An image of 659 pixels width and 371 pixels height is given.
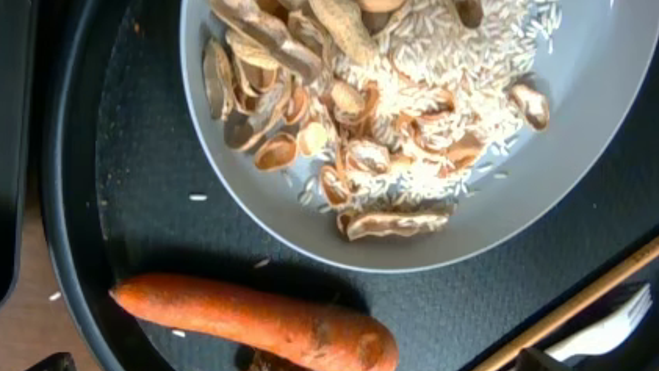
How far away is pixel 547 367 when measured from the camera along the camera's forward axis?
85 millimetres

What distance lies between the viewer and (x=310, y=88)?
6.93 inches

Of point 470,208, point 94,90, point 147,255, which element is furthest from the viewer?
point 470,208

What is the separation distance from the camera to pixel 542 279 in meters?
0.279

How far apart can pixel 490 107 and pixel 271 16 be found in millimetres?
99

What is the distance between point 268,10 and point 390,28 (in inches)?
1.60

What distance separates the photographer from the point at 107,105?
0.582 feet

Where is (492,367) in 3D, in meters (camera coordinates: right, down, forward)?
(0.092, 0.103, 0.291)

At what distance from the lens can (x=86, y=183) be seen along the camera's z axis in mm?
181

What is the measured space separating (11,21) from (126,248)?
91mm

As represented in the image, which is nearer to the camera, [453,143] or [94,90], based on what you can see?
[94,90]

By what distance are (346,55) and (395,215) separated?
7.8 cm

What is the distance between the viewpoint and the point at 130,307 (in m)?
0.194

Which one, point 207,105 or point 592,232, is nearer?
point 207,105

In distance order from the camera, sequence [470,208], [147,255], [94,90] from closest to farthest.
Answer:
[94,90] < [147,255] < [470,208]

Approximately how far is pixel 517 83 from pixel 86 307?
0.192 m

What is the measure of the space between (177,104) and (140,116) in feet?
0.047

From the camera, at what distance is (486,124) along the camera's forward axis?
217 millimetres

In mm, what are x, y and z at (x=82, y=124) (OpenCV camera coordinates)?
(-84, -21, 168)

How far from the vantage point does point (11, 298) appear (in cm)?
19.6

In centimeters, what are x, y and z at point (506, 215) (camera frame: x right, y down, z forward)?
(8.0, 1.4, 23.5)

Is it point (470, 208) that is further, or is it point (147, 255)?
point (470, 208)

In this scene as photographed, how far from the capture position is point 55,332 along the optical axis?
0.207 meters
